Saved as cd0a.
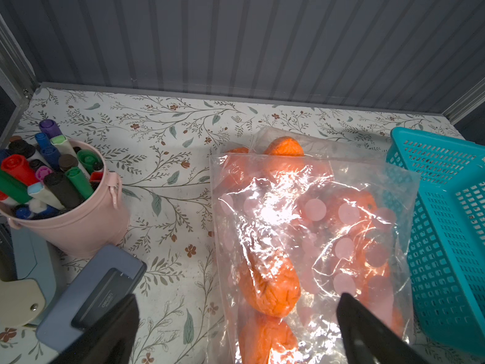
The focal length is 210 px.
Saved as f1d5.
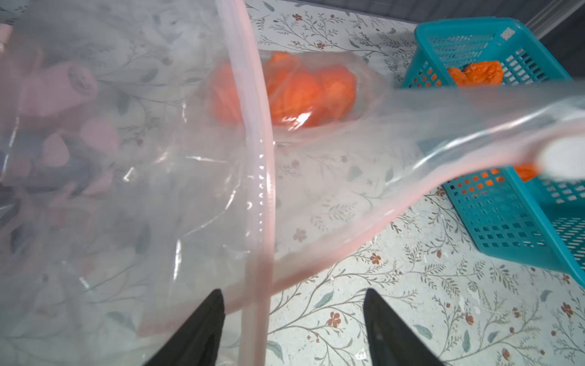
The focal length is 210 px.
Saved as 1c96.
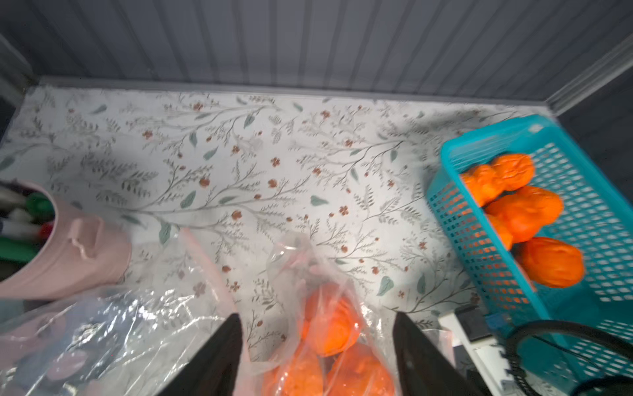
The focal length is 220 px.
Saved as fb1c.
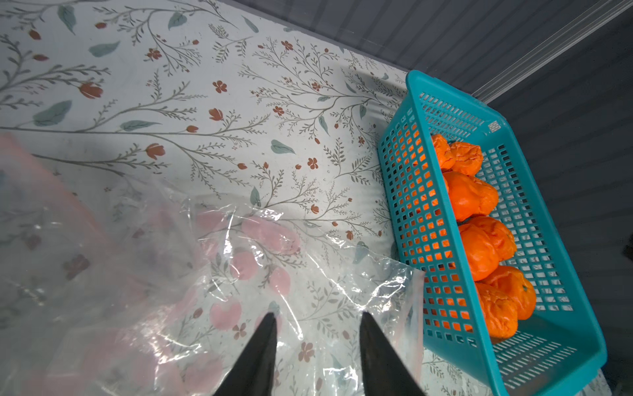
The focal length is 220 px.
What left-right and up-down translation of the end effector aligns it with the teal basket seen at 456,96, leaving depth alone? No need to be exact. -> Right: 21 centimetres, then up: 6 centimetres.
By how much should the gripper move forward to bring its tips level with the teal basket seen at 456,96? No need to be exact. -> About 30 centimetres.
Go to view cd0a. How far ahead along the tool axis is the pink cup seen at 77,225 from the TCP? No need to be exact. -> About 11 centimetres.
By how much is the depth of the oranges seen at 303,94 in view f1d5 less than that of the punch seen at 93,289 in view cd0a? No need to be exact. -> 4 centimetres.
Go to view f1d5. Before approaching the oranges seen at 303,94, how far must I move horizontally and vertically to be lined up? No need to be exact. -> Right: 1 centimetre, then up: 7 centimetres.
